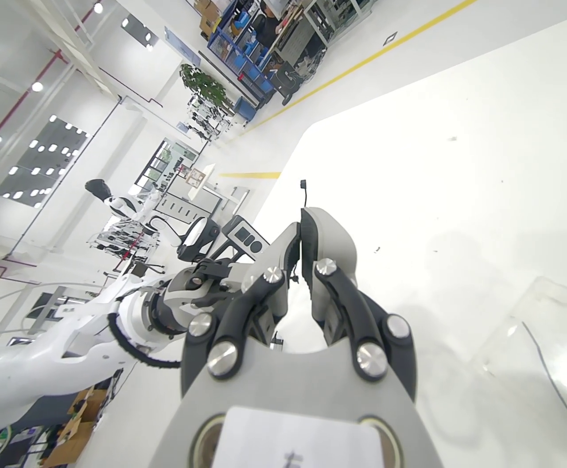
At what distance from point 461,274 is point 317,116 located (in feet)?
8.459

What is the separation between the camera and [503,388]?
16.8 cm

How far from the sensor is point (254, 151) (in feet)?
12.117

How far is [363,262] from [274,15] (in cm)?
490.9

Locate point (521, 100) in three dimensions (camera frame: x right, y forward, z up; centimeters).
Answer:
(29.4, 26.3, 15.8)

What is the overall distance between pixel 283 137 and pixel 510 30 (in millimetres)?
2376

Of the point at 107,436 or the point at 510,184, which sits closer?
the point at 510,184

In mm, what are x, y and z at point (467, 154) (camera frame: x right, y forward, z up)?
(237, 280, 91)

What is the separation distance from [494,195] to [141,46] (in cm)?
789.0

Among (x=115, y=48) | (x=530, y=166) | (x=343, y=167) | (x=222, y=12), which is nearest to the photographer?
(x=530, y=166)

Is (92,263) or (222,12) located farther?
(92,263)

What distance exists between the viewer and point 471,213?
24.4 centimetres

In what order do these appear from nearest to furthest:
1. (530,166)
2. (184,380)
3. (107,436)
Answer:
(184,380), (530,166), (107,436)

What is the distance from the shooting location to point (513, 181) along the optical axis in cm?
22.9

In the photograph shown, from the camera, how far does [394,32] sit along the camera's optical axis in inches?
80.10

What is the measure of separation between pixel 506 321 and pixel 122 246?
19.550 ft

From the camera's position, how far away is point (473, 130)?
11.45 inches

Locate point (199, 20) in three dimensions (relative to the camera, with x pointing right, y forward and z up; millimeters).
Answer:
(-1976, 3850, 3865)

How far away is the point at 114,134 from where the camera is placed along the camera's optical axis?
5299 millimetres

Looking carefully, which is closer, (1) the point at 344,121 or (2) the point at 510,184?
(2) the point at 510,184

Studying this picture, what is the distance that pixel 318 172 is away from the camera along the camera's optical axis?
0.541 metres

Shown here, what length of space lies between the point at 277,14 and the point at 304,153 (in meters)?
4.179

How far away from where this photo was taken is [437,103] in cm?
36.1
